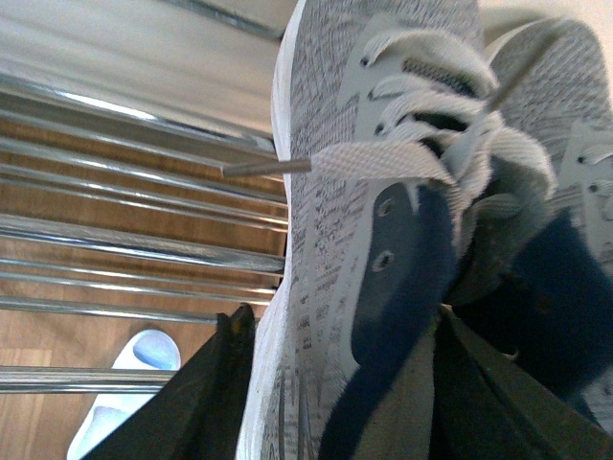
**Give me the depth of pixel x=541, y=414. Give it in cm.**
6.2 centimeters.

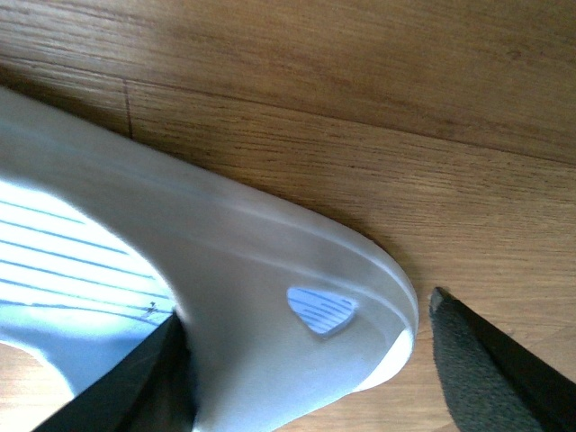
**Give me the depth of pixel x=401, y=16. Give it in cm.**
7.2 centimeters.

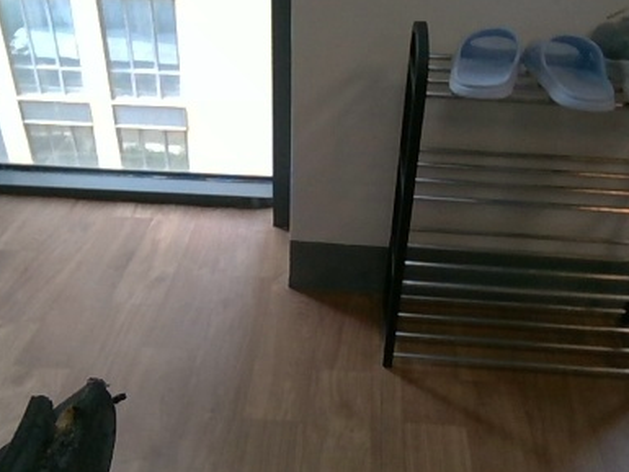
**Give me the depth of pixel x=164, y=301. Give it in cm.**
127.1 centimeters.

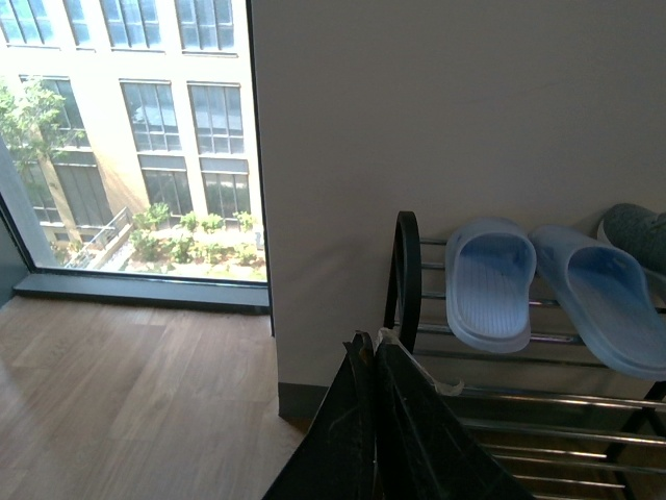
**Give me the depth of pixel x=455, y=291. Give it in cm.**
41.4 centimeters.

